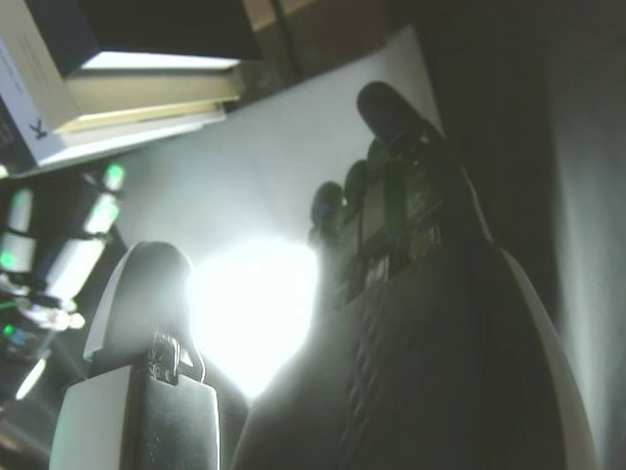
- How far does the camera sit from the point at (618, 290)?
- Looks like 9.8 inches.
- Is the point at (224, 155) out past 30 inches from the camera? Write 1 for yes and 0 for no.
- 0
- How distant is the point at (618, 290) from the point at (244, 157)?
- About 15.9 inches apart.
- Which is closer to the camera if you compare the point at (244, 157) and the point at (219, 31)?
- The point at (219, 31) is closer.
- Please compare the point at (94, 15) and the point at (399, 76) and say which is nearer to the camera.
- The point at (94, 15) is the nearer one.
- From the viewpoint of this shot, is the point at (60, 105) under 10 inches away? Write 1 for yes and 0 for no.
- 1
